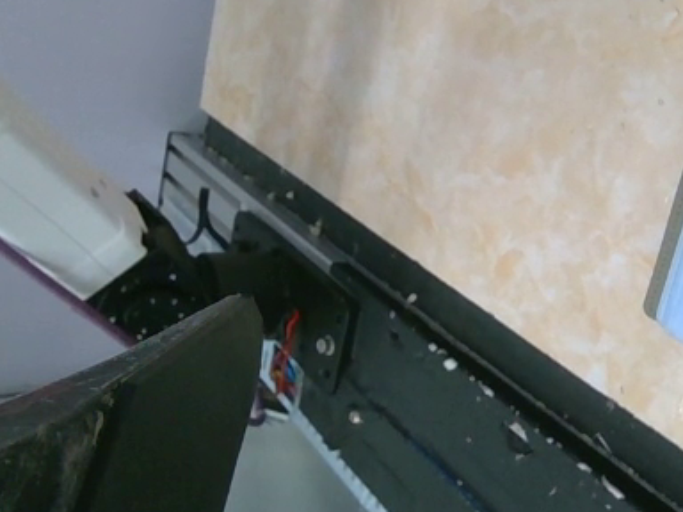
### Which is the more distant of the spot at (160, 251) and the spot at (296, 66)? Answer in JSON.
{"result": "spot at (296, 66)"}

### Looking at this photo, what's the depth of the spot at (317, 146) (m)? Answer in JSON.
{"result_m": 0.575}

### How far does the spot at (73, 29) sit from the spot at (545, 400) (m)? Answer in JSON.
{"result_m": 0.584}

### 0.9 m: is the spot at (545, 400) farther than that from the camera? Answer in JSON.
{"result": false}

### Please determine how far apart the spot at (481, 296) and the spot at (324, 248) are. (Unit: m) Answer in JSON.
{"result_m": 0.187}

